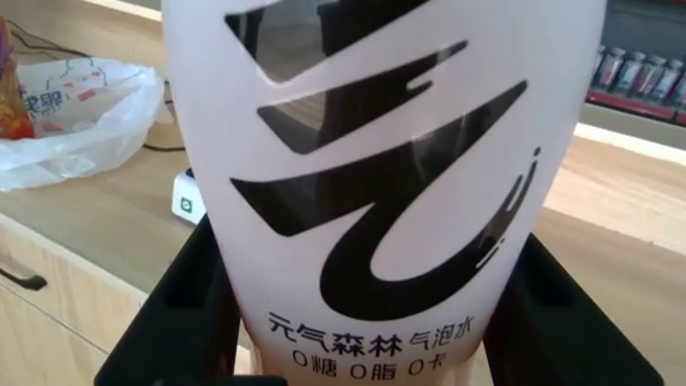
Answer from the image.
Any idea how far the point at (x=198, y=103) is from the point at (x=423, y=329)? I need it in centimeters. 5.6 cm
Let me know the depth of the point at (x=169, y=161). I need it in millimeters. 618 mm
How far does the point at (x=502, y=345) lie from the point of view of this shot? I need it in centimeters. 9.0 cm
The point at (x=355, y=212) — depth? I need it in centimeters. 6.3 cm
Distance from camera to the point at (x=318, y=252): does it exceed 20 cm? no
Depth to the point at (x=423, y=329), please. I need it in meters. 0.076 m
